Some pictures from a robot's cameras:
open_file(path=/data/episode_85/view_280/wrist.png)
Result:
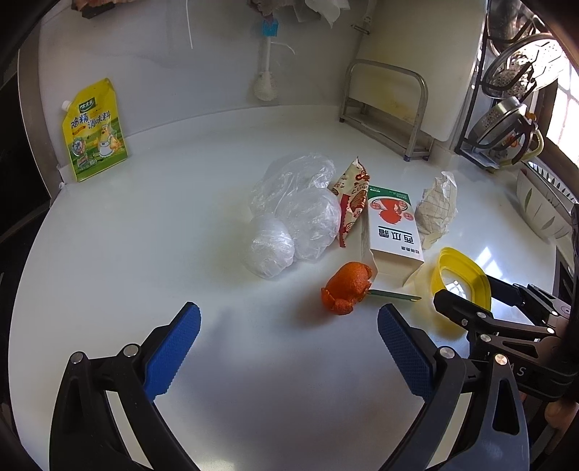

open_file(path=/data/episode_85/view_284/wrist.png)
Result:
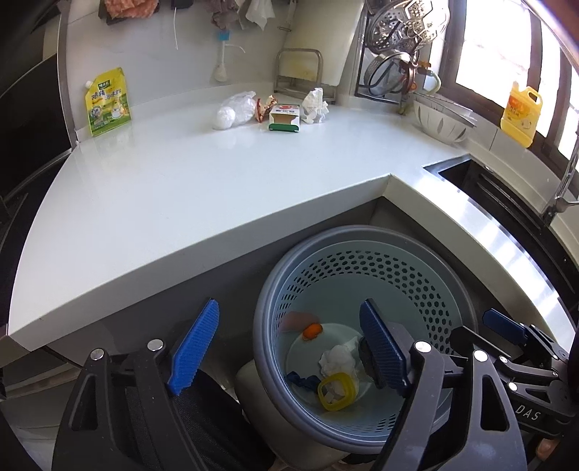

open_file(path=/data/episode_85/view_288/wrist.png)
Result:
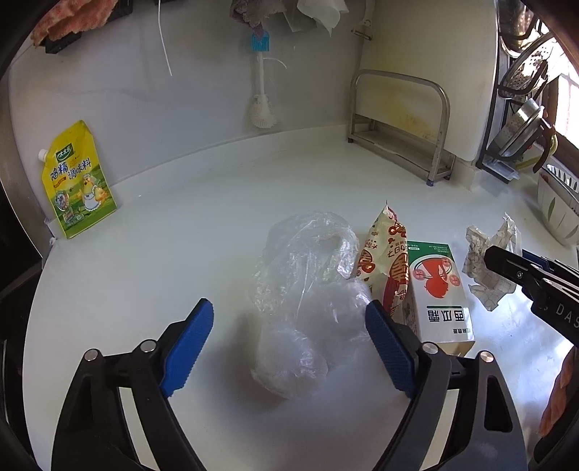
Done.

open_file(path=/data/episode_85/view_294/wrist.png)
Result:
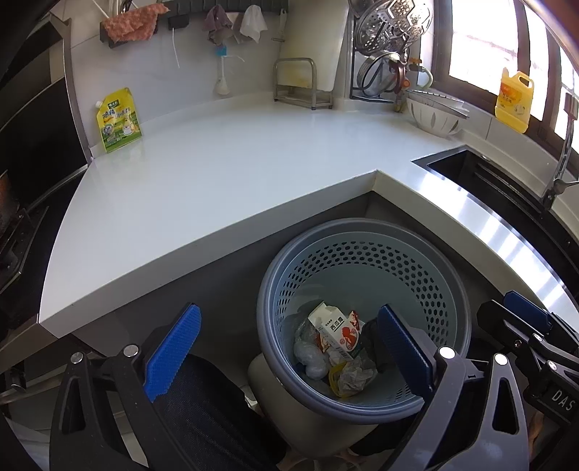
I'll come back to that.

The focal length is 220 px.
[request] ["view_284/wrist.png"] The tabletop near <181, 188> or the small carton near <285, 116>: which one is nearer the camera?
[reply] tabletop
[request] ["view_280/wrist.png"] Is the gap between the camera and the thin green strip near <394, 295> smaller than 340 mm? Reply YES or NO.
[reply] YES
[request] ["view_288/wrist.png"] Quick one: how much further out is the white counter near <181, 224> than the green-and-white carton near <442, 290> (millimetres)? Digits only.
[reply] 112
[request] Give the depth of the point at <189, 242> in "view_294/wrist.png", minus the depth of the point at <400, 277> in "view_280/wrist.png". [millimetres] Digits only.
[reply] 26
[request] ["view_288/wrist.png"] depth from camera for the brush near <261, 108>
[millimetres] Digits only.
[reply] 326
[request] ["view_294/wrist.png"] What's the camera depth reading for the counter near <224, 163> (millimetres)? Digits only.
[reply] 305
